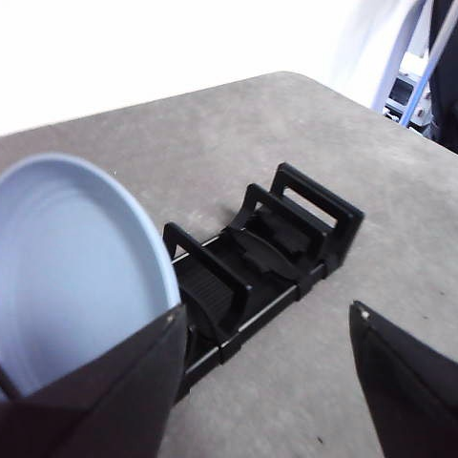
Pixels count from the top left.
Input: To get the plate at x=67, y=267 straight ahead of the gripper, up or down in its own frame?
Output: Down.
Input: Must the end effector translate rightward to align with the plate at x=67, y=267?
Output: No.
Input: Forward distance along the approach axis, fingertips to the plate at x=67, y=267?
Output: Roughly 5.9 inches.
